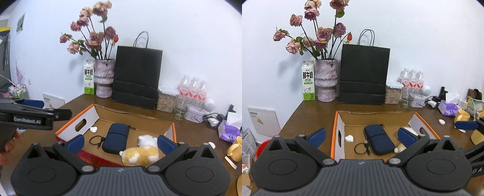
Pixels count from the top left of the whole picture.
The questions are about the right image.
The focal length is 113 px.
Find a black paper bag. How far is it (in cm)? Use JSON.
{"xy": [362, 75], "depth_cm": 59.4}
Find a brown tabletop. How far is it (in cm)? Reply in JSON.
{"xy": [314, 111], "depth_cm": 52.3}
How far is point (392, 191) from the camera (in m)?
0.037
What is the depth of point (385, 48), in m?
0.536
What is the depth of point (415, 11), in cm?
53.1
